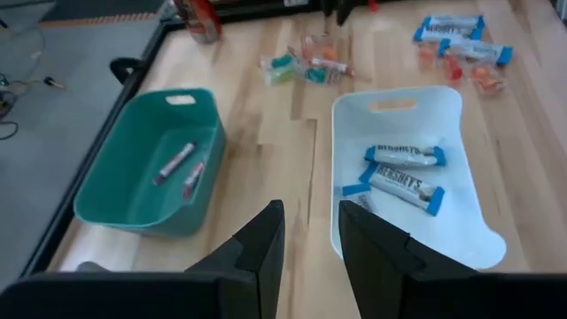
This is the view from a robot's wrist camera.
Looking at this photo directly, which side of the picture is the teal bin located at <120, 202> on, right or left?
Left
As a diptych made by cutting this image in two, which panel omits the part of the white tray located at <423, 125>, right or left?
Left
